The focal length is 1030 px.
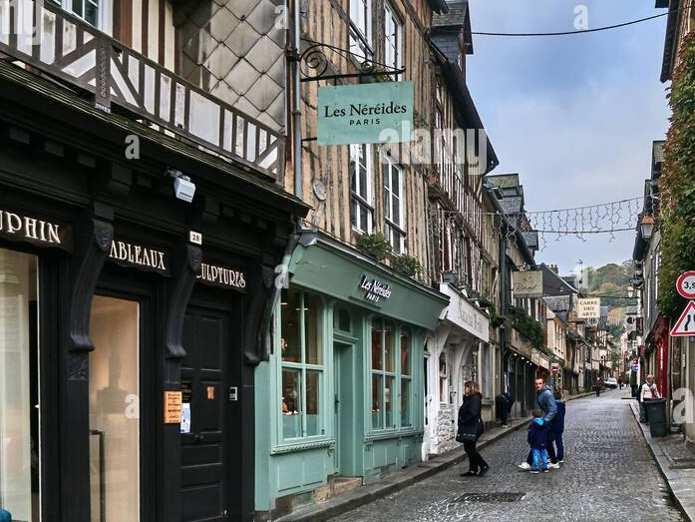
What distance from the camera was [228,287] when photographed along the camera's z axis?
10.4 m

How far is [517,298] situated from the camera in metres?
39.7

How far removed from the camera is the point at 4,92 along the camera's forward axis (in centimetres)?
653

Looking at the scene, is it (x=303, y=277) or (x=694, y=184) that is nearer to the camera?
(x=303, y=277)

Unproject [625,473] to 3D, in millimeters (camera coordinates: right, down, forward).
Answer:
(4343, 3316, 15944)

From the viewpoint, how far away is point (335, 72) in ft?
45.6

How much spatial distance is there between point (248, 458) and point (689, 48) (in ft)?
33.7

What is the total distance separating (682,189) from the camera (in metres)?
16.2

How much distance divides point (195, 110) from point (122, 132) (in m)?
1.98

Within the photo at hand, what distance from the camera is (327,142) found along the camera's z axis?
11332 millimetres

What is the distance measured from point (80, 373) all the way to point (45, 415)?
389 mm

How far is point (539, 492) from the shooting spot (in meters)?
13.4

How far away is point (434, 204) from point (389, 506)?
388 inches

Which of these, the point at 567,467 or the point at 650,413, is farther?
the point at 650,413

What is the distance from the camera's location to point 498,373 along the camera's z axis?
3330cm

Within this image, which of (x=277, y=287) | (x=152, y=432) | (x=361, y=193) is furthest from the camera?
(x=361, y=193)

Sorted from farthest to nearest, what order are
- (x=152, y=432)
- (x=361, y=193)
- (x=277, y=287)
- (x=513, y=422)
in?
(x=513, y=422), (x=361, y=193), (x=277, y=287), (x=152, y=432)

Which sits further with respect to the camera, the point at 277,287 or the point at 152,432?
the point at 277,287

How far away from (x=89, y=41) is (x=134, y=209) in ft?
4.55

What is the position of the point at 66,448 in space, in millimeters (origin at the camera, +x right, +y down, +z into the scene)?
(-2009, 1338, 7672)

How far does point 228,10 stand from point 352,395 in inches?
227

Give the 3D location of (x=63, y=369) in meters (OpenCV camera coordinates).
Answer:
(-2.05, 0.78, 7.71)

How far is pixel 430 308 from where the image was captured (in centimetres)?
1888
